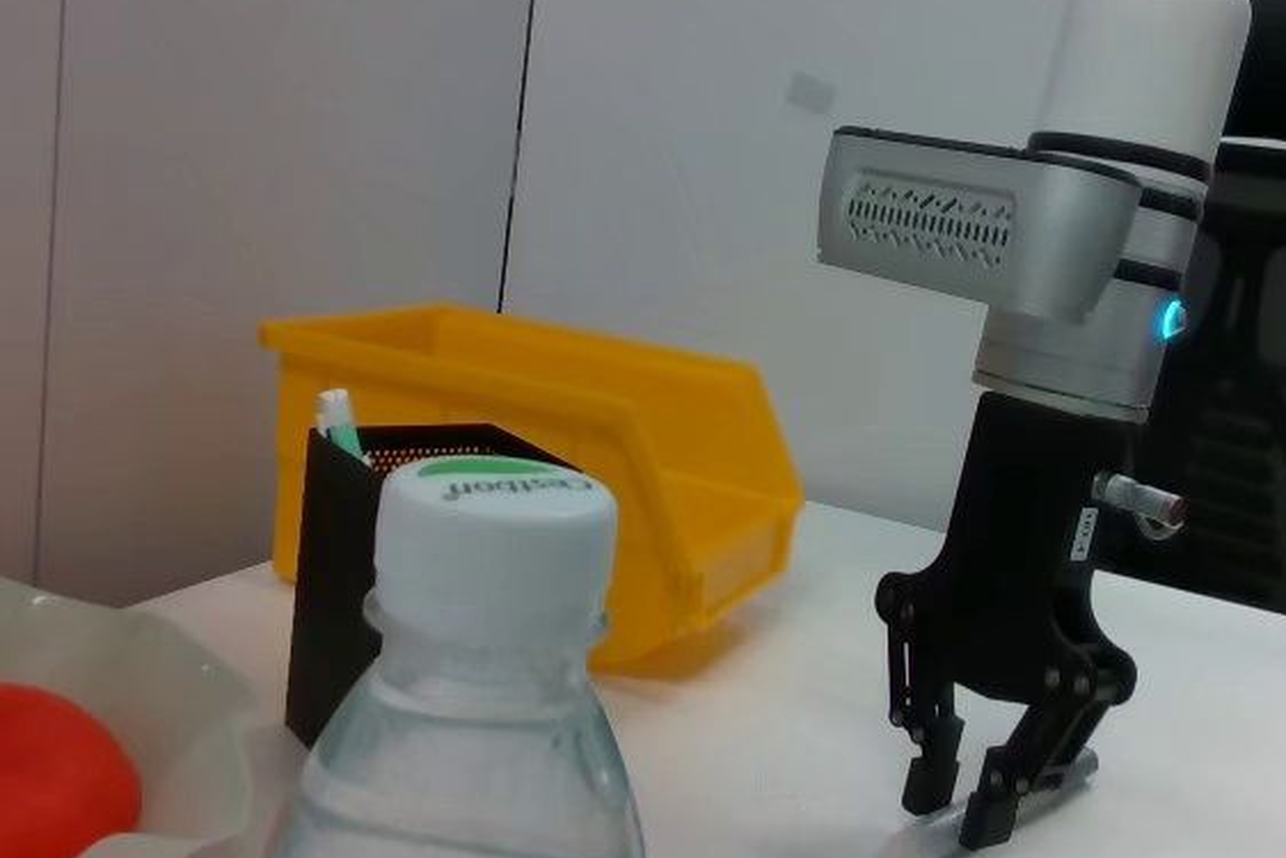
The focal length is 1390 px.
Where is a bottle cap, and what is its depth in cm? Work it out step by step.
Position in the image: (495, 547)
Edges: (375, 544), (611, 557)
Span in pixels = √((611 − 375)² + (557 − 544)²) = 236 px
True span ≈ 3.1 cm
Depth = focal length × true span ÷ span in pixels = 1390 × 3.1 ÷ 236 = 18.3 cm
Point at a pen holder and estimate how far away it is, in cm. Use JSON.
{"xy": [332, 639], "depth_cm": 46.2}
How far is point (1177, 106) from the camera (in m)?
0.373
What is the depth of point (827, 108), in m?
0.885
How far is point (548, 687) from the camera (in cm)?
18.4
